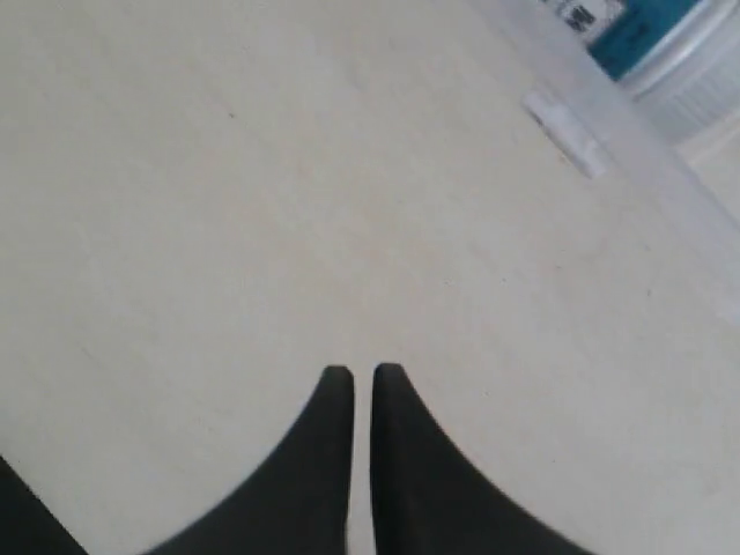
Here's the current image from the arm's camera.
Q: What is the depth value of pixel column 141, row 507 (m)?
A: I'd say 0.337m.
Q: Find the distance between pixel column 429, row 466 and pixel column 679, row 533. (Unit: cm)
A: Close to 31.3cm.
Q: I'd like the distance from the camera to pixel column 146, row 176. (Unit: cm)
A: It's roughly 32.1cm from the lens.
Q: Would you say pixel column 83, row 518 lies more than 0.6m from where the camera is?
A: no
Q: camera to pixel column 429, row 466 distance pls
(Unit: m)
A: Its depth is about 0.079m.
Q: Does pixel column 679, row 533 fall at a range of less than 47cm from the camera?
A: yes
